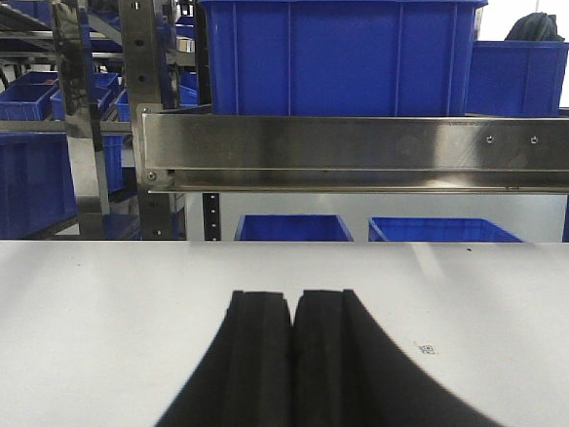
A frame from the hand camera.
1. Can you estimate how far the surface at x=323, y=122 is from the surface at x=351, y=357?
0.531 metres
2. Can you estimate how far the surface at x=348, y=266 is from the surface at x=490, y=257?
0.189 metres
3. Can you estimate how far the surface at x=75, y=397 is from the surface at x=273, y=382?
0.374 metres
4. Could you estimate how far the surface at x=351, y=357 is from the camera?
0.088 metres
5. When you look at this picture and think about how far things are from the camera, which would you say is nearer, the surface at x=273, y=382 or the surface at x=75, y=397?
The surface at x=273, y=382
